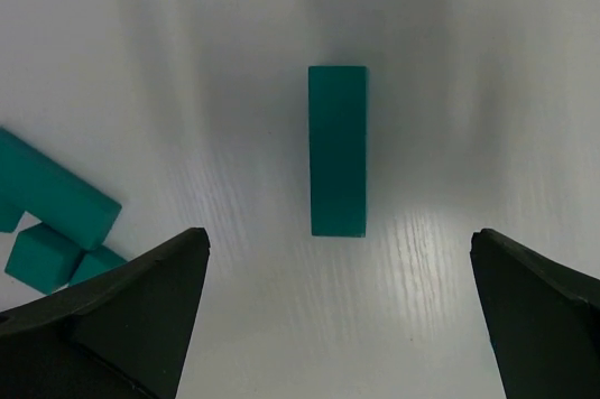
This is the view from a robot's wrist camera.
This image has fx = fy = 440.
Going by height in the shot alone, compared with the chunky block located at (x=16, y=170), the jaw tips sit lower.
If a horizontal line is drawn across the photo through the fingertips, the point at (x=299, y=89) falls above it.
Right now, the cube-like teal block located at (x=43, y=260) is 6.4 in from the gripper tips.
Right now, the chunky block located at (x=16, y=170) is 7.0 in from the gripper tips.
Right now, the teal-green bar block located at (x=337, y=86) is 2.8 in from the gripper tips.
